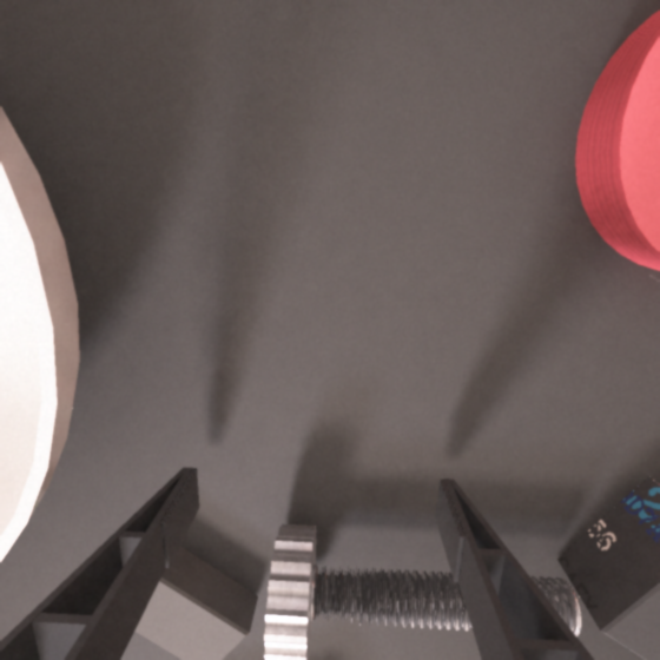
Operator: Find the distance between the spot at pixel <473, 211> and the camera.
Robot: Approx. 11.7cm.
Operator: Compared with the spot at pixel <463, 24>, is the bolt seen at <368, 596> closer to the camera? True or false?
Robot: False.
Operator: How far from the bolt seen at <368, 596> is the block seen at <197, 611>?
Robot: Approx. 6.1cm.
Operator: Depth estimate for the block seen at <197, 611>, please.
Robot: Approx. 14.0cm.
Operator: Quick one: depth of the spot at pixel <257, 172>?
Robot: Approx. 11.6cm.
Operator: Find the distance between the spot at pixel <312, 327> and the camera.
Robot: Approx. 12.8cm.
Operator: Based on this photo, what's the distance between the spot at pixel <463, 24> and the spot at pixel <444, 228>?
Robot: Approx. 5.0cm.
